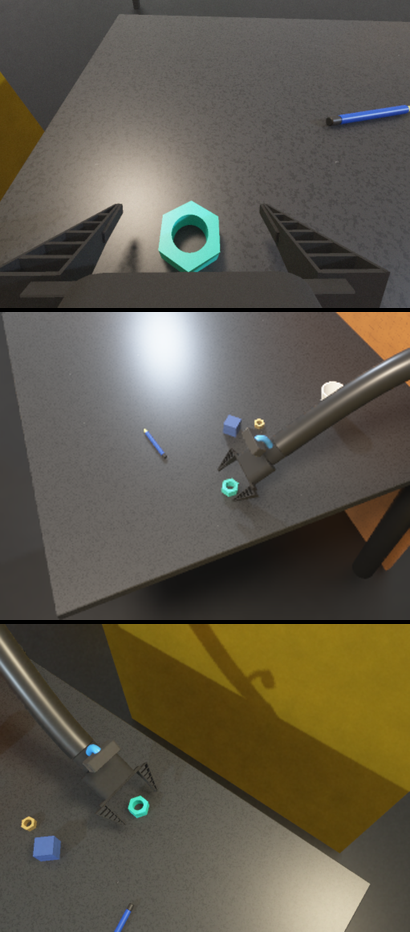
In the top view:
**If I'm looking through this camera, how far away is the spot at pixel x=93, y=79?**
27.4 centimeters

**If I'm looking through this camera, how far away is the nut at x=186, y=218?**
15.2 centimeters

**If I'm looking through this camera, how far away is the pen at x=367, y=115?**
24.5 centimeters

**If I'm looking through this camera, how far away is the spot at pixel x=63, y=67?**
171.5 centimeters

